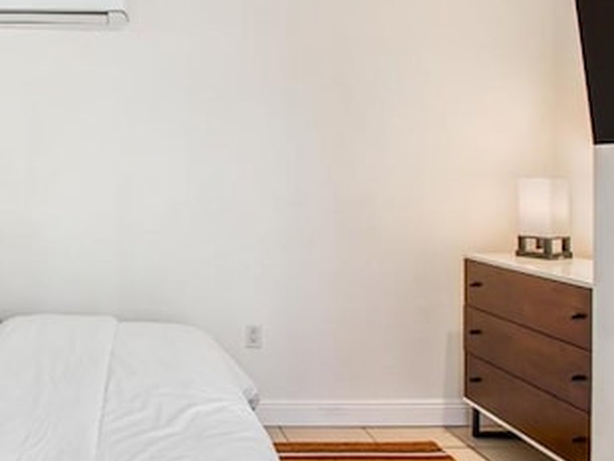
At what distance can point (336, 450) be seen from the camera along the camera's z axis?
318cm

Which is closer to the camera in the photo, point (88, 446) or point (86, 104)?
point (88, 446)

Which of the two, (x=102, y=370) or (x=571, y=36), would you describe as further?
(x=571, y=36)

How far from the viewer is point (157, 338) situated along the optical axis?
249 centimetres

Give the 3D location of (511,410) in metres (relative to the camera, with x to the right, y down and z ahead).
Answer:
(0.85, 0.76, 3.10)

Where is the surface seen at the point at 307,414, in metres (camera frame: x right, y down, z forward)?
(-0.02, 0.92, 3.45)

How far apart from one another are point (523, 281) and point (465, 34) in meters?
1.30

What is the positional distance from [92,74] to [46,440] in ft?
6.95

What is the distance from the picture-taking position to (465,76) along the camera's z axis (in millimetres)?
3511

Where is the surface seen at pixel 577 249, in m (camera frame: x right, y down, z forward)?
(1.25, 0.08, 3.45)

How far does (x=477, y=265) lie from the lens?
3371 millimetres

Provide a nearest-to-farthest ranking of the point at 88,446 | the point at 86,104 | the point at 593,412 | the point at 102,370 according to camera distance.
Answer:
the point at 88,446
the point at 102,370
the point at 593,412
the point at 86,104

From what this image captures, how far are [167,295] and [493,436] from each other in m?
1.73

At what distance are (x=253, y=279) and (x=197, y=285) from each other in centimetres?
28

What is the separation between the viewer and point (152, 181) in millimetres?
3231

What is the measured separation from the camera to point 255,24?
10.8ft

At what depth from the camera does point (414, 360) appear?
11.7 ft

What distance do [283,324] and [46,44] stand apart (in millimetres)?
1836

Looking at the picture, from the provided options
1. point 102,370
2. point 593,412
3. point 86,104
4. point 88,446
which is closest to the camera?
point 88,446

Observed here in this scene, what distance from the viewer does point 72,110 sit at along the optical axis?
10.3ft

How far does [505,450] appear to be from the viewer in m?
3.36

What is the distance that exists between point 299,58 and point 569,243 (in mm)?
1544

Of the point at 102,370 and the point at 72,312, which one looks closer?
the point at 102,370
